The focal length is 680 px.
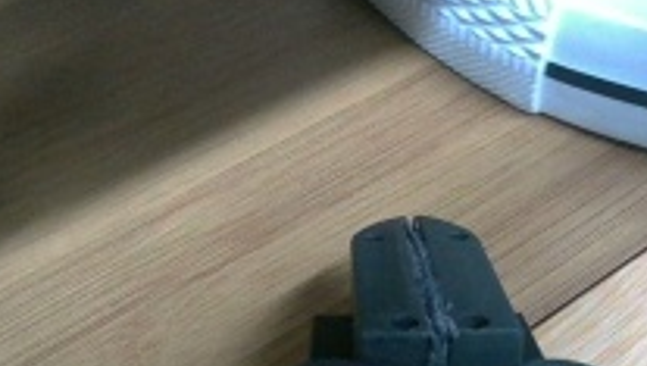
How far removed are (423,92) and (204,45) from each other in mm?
52

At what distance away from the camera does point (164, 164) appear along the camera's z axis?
0.457 feet

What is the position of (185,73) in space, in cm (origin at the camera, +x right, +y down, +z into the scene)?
(-3.0, -2.4, 15.5)

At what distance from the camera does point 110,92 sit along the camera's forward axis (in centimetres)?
15.4

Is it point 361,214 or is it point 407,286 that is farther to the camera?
point 361,214

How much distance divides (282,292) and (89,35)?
3.44 inches

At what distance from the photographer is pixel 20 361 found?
0.373 ft

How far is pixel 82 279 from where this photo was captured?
12.3 centimetres

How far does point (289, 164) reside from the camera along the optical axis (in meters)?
0.136

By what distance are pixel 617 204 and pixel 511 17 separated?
0.038 m

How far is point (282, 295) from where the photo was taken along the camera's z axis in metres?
0.116

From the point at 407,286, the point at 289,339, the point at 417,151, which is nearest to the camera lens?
the point at 407,286

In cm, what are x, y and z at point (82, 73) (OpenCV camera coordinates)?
(-5.4, -2.4, 15.9)

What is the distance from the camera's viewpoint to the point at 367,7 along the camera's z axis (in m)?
0.164

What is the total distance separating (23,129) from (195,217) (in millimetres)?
48

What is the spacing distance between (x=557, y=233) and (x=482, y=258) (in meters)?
0.035

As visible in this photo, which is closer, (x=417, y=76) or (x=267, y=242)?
(x=267, y=242)

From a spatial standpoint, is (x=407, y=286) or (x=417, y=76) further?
(x=417, y=76)

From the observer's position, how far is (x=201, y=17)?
168 millimetres

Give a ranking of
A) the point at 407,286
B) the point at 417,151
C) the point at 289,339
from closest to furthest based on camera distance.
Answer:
1. the point at 407,286
2. the point at 289,339
3. the point at 417,151

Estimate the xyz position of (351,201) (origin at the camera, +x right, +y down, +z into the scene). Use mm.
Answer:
(5, 4, 128)

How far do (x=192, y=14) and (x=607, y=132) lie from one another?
0.325 ft

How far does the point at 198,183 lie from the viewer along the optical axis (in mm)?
135
